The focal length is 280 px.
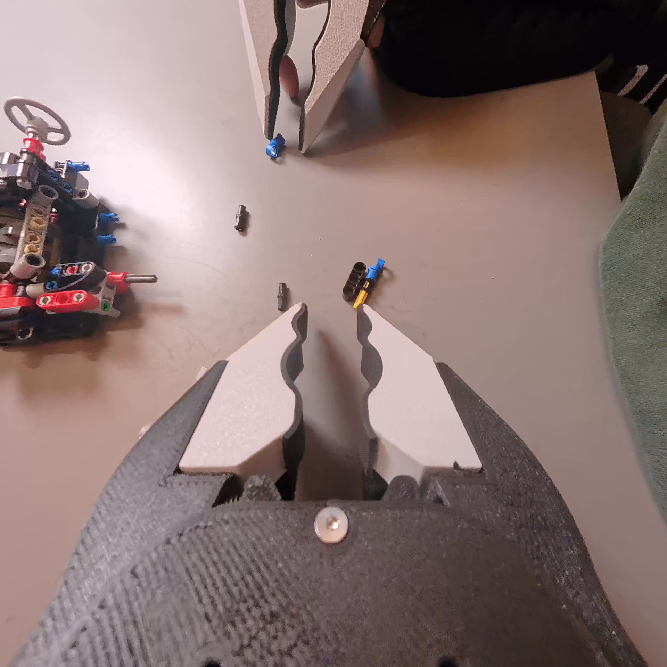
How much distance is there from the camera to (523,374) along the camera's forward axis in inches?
6.15

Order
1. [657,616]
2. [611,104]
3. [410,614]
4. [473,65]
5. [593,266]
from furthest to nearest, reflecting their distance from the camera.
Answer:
1. [611,104]
2. [473,65]
3. [593,266]
4. [657,616]
5. [410,614]

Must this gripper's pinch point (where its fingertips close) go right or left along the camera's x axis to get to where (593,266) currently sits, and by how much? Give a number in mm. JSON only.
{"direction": "right", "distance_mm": 161}

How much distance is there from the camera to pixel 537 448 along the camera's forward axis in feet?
0.479

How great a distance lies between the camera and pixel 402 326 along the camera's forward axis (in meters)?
0.163

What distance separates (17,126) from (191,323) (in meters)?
0.129

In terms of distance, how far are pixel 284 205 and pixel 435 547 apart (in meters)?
0.188

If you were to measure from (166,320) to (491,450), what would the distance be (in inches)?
6.66

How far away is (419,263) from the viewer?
17.4 centimetres

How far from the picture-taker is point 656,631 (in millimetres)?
126

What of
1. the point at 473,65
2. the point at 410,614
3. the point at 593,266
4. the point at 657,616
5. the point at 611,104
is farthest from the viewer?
the point at 611,104

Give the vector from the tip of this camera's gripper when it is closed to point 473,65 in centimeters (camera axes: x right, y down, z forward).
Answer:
(9.9, -17.5, 4.5)

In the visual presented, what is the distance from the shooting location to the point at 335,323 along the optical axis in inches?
6.43

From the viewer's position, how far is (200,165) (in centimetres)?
19.1

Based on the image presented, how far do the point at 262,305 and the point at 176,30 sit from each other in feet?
0.816

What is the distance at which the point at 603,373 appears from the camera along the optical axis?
156 millimetres

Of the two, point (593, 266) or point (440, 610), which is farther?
point (593, 266)

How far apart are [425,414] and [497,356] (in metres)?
0.107

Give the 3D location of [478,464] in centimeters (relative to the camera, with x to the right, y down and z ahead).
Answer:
(3.3, 3.0, 6.4)

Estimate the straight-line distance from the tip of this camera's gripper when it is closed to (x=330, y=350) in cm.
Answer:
2.5

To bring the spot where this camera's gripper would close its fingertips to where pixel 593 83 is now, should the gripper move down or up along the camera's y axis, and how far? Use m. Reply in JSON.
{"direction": "up", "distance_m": 0.176}

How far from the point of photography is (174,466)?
63 mm

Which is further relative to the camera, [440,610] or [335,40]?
[335,40]

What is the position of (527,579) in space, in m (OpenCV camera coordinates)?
(0.030, 0.039, 0.044)

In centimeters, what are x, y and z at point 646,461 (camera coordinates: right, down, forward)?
(15.9, 6.5, 14.2)

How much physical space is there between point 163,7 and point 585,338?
1.315 ft

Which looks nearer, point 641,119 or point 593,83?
point 593,83
